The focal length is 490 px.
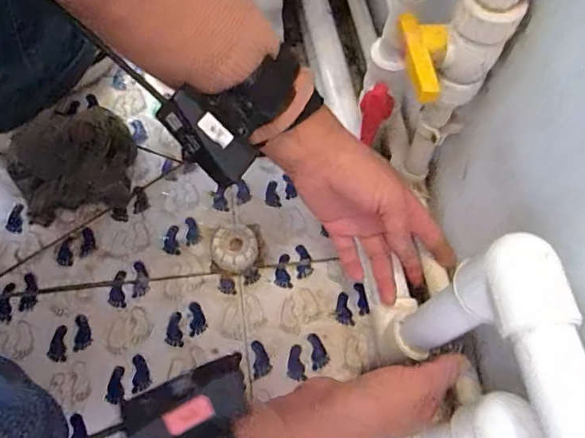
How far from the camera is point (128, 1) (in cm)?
27.9

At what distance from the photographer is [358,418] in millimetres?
311

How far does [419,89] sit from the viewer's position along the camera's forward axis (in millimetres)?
311

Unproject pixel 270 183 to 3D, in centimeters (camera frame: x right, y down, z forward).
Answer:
(-2.8, -4.4, 61.0)

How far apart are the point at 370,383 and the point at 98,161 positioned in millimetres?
415

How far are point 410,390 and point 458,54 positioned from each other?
8.82 inches

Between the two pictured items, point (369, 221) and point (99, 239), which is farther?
point (99, 239)

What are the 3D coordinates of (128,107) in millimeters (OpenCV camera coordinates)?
(-216, -147, 638)

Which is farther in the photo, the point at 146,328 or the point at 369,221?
the point at 146,328

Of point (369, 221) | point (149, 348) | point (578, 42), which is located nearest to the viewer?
point (578, 42)

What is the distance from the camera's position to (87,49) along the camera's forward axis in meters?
0.547

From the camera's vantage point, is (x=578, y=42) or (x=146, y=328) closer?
(x=578, y=42)

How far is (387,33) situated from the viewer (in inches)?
16.08

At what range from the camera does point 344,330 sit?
522 mm

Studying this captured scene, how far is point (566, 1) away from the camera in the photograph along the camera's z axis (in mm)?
289

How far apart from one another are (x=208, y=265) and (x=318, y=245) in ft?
0.421

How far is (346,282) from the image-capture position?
21.47 inches

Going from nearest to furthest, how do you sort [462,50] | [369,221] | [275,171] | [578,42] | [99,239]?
[578,42]
[462,50]
[369,221]
[99,239]
[275,171]

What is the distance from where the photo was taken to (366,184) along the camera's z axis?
0.376m

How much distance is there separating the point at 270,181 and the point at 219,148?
28.3cm

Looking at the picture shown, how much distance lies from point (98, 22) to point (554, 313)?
12.05 inches

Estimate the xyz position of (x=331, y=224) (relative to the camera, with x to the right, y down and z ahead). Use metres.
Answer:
(0.034, 0.005, 0.433)

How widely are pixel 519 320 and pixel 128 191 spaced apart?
1.488ft
